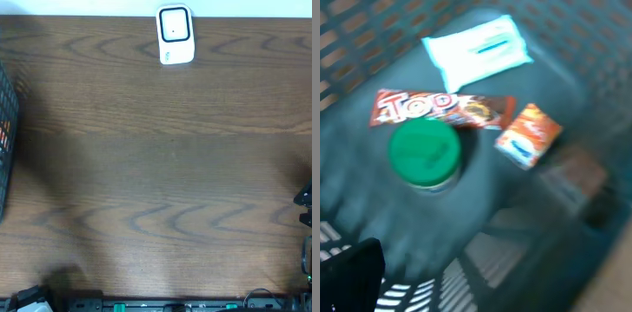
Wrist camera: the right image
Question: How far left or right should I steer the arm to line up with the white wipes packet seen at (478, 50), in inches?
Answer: 2.0 in left

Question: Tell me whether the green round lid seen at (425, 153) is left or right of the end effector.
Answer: Left

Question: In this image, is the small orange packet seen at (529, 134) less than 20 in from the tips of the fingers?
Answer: Yes

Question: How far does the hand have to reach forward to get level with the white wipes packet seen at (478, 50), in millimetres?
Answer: 337 mm

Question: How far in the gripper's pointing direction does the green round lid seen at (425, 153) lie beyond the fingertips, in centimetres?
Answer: 17.0 cm

